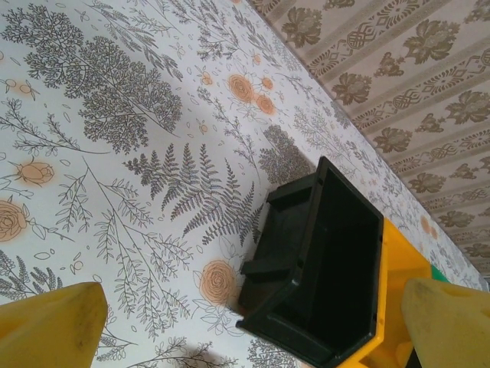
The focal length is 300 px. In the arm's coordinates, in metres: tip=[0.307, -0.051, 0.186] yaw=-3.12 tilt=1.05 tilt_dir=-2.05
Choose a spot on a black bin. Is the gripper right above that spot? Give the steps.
Black bin: pixel (308, 295)
Going straight down, the gripper lands at: (100, 305)
Gap right in the picture ≈ 0.225 m
Gap up in the picture ≈ 0.013 m
Picture right, in the arm's axes = (cos(yaw), sin(yaw)) = (cos(-3.12), sin(-3.12)) = (-1.000, -0.022)
Picture up, in the arm's axes = (-sin(yaw), cos(yaw)) = (0.022, -1.000)
Move = gap right · picture right + gap up · picture up = 0.225 · (-1.000, -0.022) + 0.013 · (0.022, -1.000) = (-0.225, -0.018) m
New position = tip + move = (0.307, -0.051) + (-0.225, -0.018) = (0.082, -0.069) m
Distance to move = √((-0.225)² + (-0.018)²) = 0.226 m
Lined up (within 0.02 m)? 0.226 ≥ 0.02, so no
